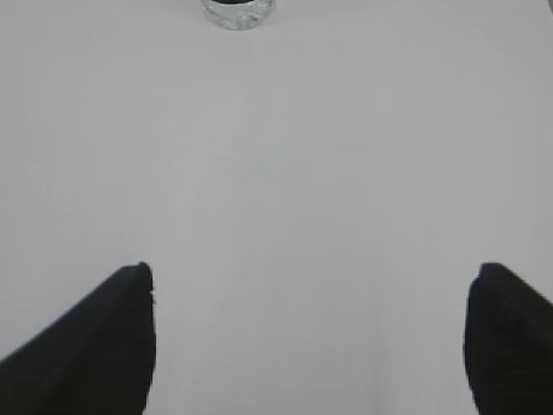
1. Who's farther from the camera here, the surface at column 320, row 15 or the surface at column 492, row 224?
The surface at column 320, row 15
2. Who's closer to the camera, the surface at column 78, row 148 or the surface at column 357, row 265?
The surface at column 357, row 265
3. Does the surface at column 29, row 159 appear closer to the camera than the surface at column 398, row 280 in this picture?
No
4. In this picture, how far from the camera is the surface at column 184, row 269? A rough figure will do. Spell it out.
Thirty-six centimetres
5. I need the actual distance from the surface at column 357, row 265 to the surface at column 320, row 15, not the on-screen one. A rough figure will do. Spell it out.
Twenty-four centimetres
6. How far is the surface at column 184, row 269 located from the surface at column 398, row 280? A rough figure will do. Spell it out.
Twelve centimetres
